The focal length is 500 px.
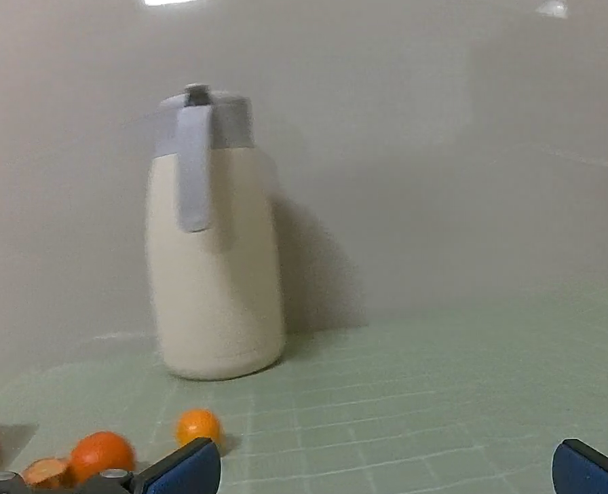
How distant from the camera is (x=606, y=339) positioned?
1.511 feet

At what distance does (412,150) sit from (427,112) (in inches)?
2.09

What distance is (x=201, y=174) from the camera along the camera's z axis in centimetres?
40.2

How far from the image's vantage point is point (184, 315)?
1.499 feet

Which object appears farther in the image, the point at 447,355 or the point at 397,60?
the point at 397,60

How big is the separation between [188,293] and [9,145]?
363 mm

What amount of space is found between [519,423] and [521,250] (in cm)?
35.4

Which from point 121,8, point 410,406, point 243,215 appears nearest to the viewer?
point 410,406

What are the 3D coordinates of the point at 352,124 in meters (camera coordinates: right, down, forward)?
(0.055, -0.148, 0.601)

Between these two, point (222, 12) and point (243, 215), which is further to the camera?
point (222, 12)

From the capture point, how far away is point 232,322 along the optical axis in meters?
0.46

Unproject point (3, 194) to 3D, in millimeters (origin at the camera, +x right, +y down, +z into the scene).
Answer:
(-398, -82, 585)

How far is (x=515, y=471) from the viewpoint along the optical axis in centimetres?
25.8

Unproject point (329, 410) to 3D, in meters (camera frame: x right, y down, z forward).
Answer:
(0.018, 0.125, 0.379)

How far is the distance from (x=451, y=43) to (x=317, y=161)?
0.762 ft

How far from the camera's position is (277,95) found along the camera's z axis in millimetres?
594

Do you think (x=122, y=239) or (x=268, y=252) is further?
(x=122, y=239)

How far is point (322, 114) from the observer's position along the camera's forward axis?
59.8 cm

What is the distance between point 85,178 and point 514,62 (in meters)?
0.56

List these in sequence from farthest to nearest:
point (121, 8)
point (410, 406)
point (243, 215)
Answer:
point (121, 8)
point (243, 215)
point (410, 406)

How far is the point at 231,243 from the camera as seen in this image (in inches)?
17.75

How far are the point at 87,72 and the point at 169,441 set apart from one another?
467 millimetres

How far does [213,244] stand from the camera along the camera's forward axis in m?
0.44
